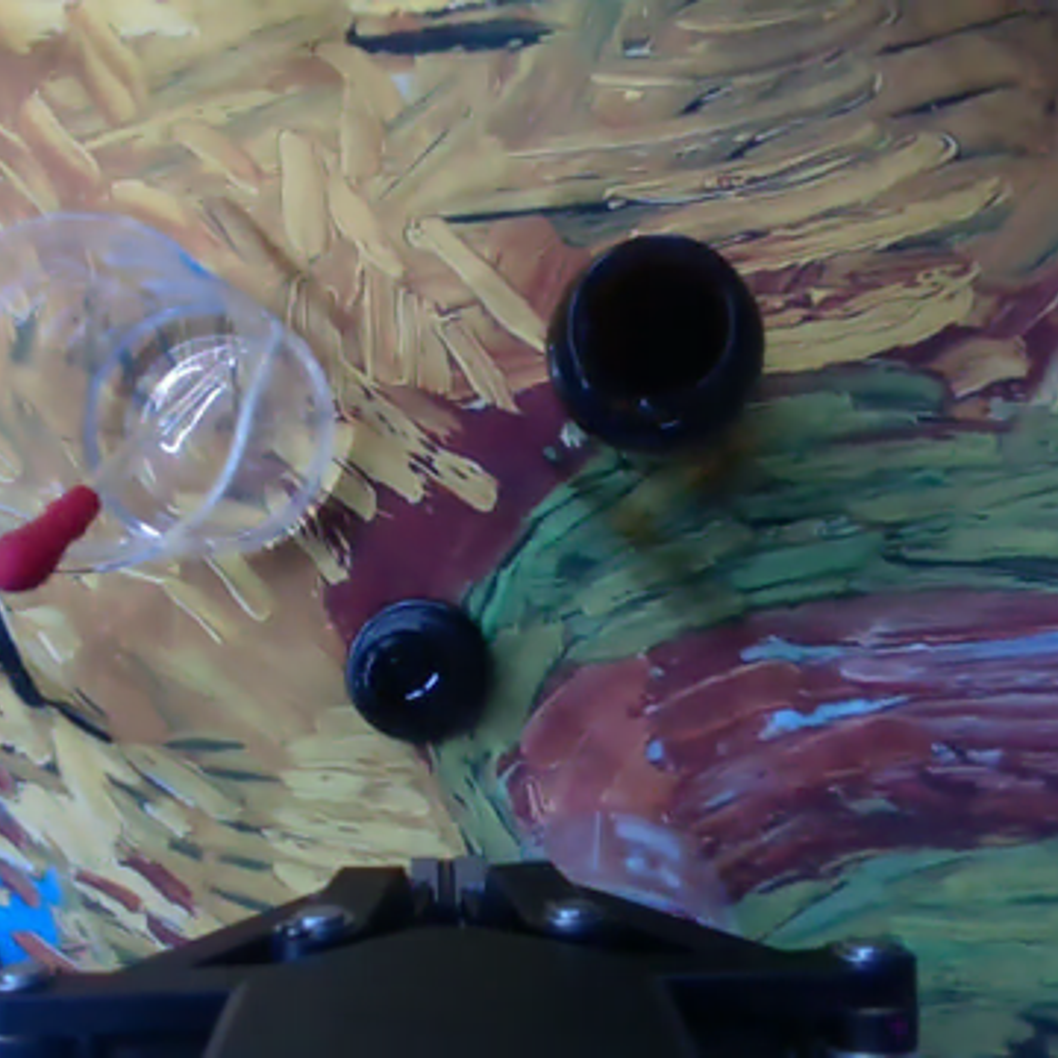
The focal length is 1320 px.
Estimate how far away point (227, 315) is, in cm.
41.7
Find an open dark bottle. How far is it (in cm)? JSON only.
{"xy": [656, 336], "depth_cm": 30.7}
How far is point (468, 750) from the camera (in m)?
0.409
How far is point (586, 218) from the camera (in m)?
0.407
